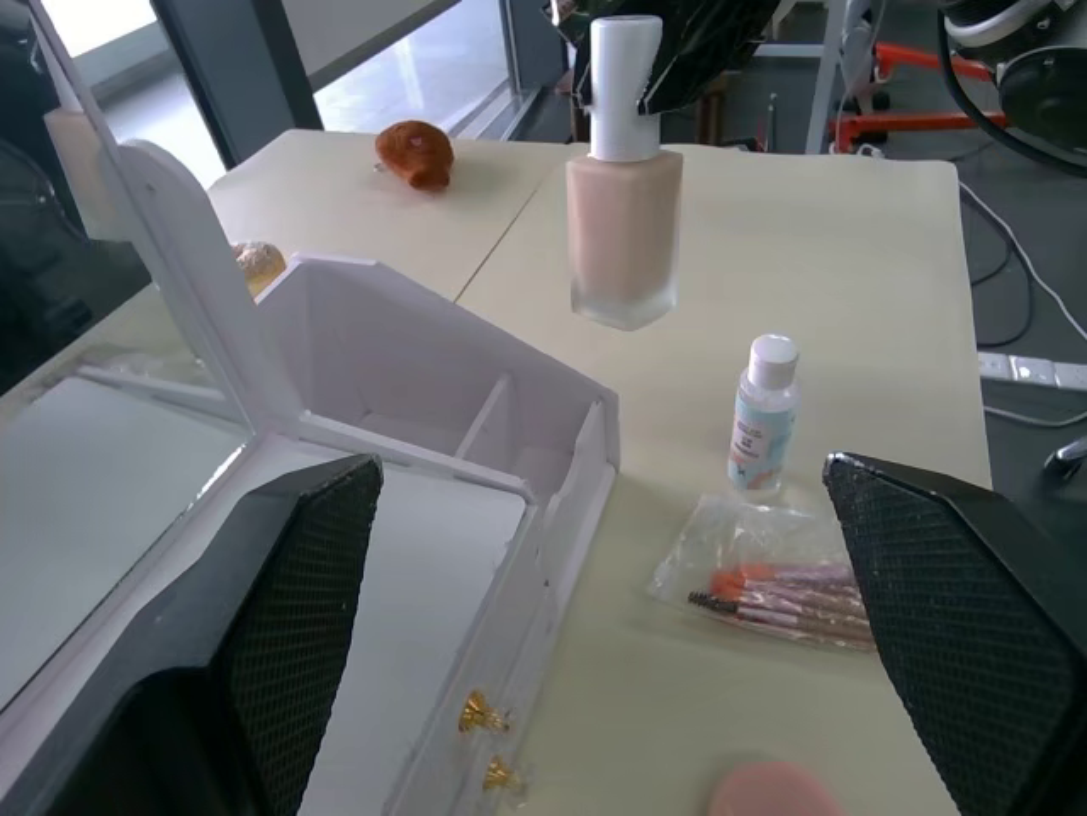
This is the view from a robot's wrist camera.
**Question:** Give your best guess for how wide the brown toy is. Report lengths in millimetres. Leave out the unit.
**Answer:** 84

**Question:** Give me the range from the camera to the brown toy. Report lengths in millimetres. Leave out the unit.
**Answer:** 685

